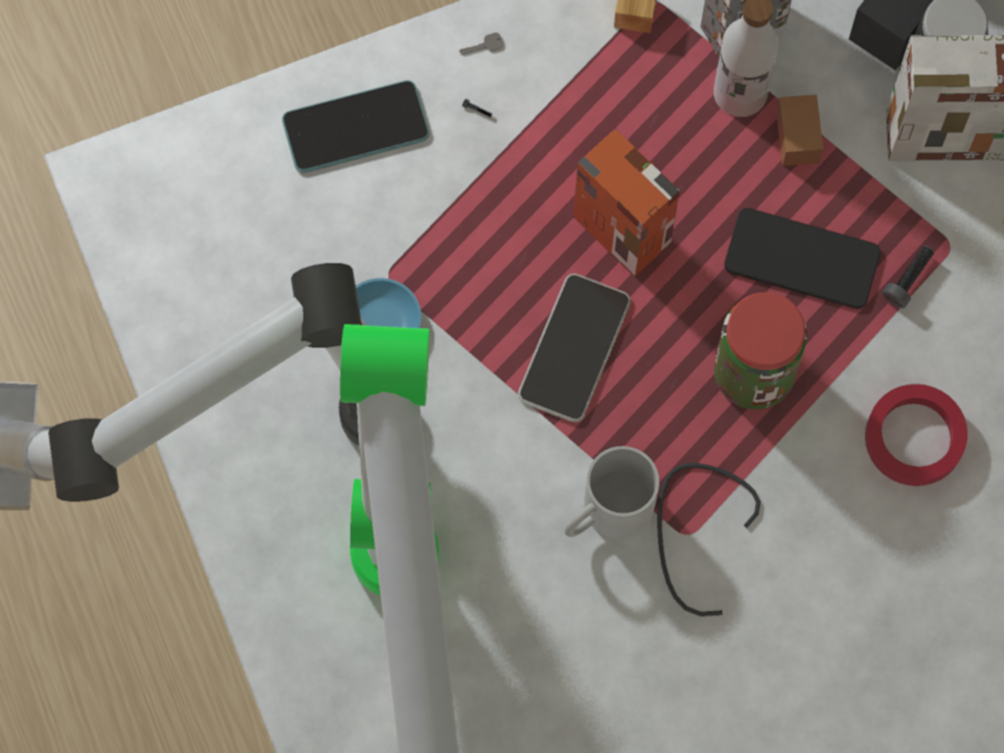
I'm wondering whether the phone at (574, 348) is less wide than 0.04 meters. Reply YES or NO. NO
